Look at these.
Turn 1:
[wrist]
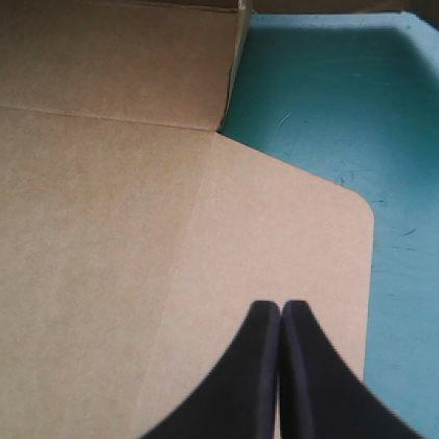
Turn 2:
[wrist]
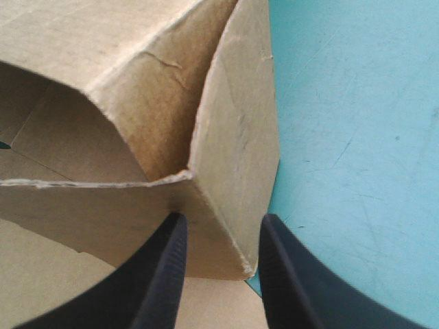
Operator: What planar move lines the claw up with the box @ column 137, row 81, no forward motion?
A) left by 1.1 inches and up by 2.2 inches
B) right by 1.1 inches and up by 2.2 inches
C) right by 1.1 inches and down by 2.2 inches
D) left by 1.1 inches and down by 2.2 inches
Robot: A
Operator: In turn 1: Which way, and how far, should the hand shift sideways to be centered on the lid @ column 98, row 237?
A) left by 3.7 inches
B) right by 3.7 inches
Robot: A
